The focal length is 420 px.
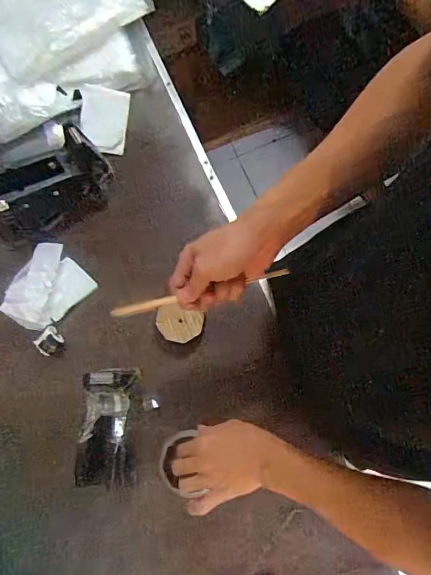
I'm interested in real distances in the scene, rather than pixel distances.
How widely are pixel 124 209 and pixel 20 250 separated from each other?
0.172 metres

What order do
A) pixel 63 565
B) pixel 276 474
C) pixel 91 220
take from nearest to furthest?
1. pixel 276 474
2. pixel 63 565
3. pixel 91 220

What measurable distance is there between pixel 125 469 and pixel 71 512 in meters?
0.089

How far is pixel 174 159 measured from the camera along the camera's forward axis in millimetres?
717

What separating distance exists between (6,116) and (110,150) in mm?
162

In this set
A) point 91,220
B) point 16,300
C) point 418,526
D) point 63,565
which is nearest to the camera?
point 418,526

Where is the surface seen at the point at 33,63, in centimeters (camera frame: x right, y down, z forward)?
(-29.0, -35.3, 73.8)

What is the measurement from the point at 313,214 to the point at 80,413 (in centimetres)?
43.6

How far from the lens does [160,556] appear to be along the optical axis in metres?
0.551

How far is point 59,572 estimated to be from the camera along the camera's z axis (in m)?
0.531

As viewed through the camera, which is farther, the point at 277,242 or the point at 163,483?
the point at 163,483

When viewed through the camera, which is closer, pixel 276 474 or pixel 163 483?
pixel 276 474

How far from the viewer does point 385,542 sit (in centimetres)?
34.6

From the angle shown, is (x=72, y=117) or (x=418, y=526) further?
(x=72, y=117)

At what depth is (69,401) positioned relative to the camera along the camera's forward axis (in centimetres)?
62.7

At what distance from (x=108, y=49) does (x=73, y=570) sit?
79.9cm

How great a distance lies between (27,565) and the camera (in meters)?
0.524

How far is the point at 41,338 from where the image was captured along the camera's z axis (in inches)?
24.33

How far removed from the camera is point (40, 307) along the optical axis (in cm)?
61.2

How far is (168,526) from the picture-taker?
1.848 feet

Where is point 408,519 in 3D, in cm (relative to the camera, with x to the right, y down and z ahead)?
(17.7, 21.3, 34.9)

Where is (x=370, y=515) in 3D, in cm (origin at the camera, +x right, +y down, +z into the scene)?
(14.8, 21.8, 36.5)

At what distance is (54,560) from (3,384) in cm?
25.6
